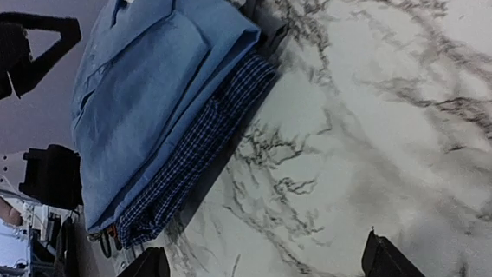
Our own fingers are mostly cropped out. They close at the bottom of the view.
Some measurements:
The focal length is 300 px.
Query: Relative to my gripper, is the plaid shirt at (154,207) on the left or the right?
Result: left
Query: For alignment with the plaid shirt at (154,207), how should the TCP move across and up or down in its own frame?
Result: left 0.090 metres, down 0.096 metres
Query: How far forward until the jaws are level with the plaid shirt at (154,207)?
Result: 0.123 metres
